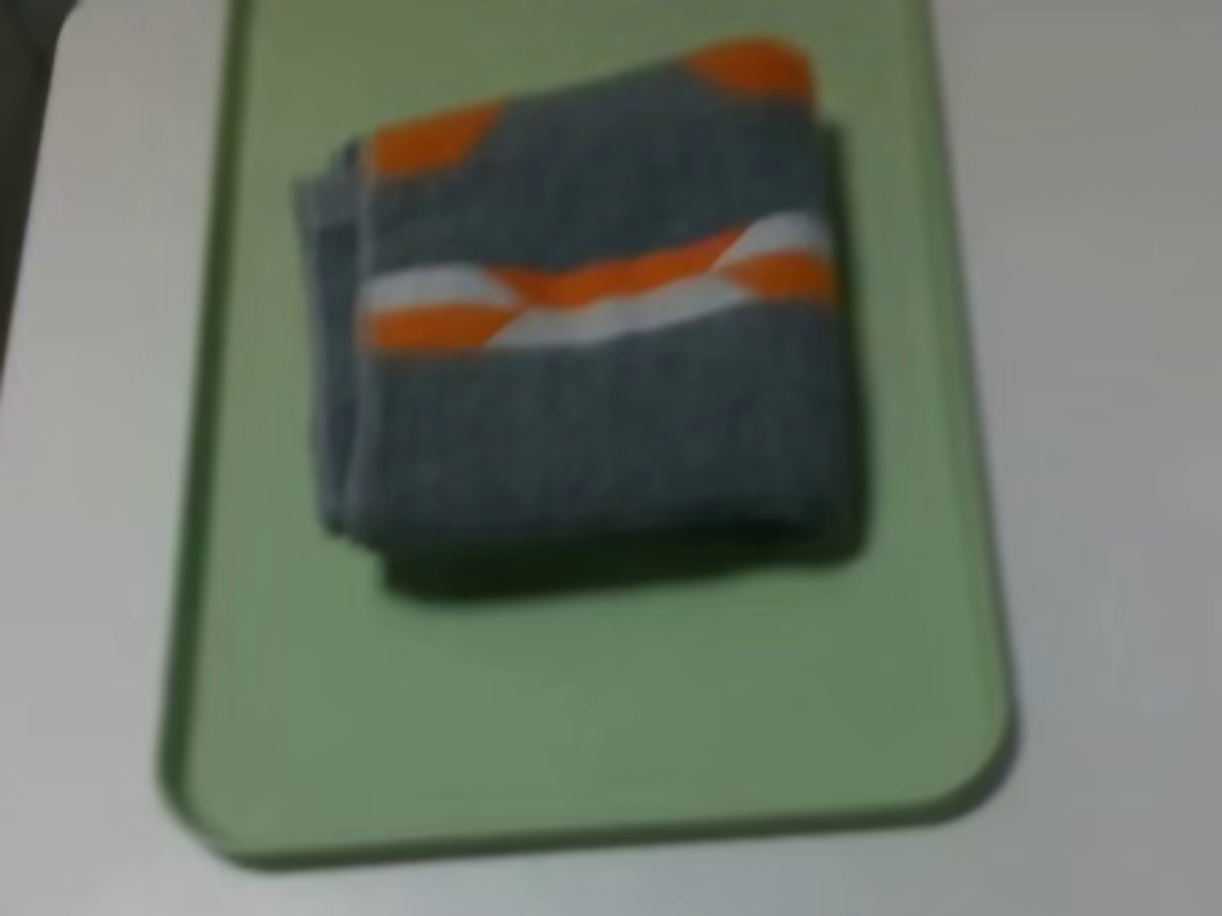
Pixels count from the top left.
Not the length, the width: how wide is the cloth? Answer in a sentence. That'd be about 173 millimetres.
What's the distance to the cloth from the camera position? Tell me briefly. 517 millimetres from the camera.
